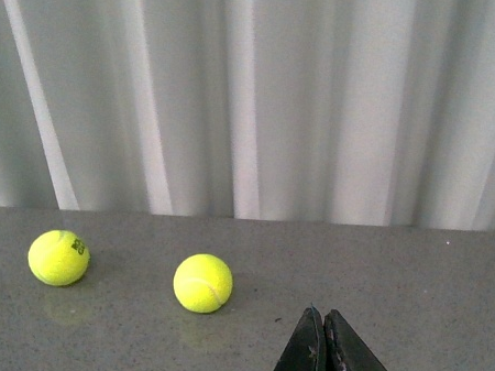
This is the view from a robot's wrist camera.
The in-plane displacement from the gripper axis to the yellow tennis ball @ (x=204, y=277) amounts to 4 inches left and 9 inches down.
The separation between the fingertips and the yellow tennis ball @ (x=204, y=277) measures 16 inches.
